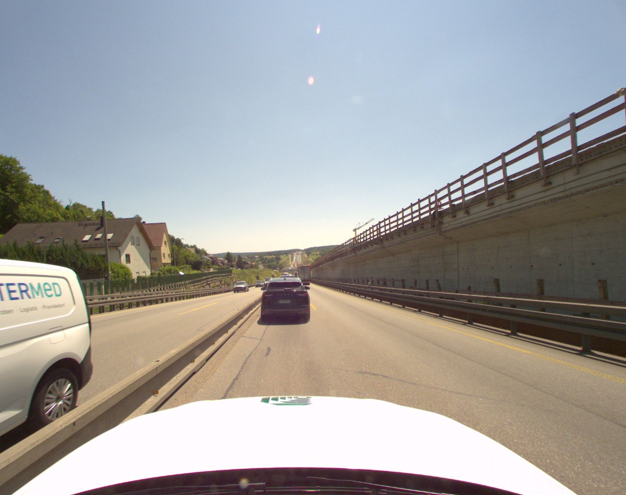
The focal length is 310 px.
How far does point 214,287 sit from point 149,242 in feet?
57.2

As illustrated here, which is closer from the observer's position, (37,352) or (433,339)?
(37,352)

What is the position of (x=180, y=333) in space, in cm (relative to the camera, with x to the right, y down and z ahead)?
(-396, 253, 875)

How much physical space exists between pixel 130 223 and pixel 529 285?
1890 inches

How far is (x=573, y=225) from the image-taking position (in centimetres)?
1136

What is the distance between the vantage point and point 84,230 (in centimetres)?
4273

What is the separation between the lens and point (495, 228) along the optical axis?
14481 millimetres

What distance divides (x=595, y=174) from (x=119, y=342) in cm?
1216

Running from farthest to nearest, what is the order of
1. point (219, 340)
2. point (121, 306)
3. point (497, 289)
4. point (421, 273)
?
point (421, 273), point (497, 289), point (219, 340), point (121, 306)

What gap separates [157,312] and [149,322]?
440 cm

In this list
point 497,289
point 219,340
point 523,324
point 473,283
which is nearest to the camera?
point 219,340

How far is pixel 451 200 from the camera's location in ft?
53.8

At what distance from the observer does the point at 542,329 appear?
339 inches

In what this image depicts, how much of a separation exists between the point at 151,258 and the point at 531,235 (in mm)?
54363

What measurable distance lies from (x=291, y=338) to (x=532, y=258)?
10.6m

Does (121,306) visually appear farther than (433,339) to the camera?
No

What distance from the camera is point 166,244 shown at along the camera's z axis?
2615 inches

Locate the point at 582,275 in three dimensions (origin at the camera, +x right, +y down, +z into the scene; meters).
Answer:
(8.63, 0.95, 11.00)

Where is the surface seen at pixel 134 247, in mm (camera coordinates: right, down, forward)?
(-27628, 15, 45697)

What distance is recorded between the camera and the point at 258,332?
8.74 metres

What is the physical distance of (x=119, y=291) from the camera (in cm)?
448

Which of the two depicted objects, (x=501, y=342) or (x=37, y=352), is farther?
(x=501, y=342)

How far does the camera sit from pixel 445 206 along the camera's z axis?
56.6 feet
